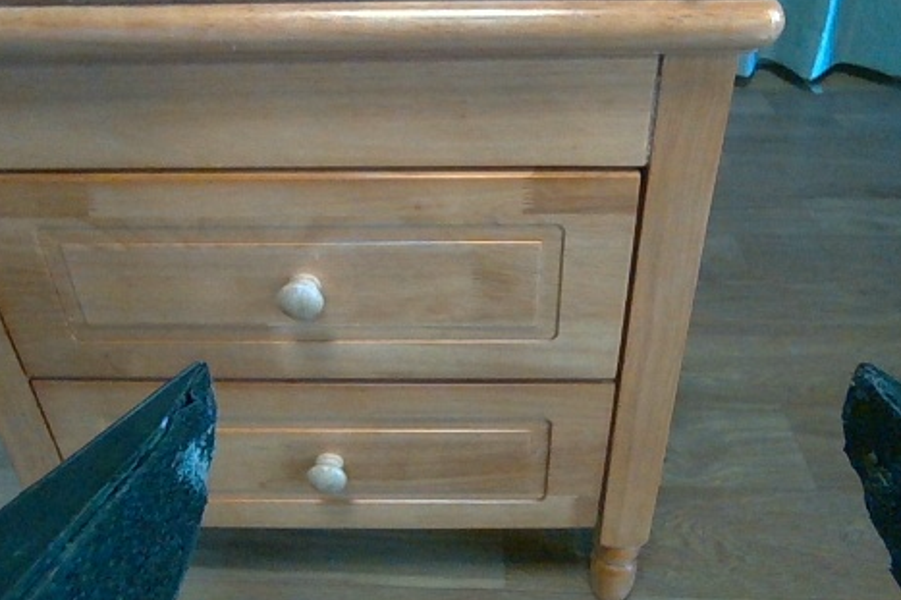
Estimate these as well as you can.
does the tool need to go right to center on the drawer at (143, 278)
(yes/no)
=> no
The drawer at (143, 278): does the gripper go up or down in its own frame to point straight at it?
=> The gripper should go down.
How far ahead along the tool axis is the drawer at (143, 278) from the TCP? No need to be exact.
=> About 29 cm, forward only.
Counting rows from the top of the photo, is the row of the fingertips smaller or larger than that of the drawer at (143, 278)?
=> The row number is larger for the fingertips.
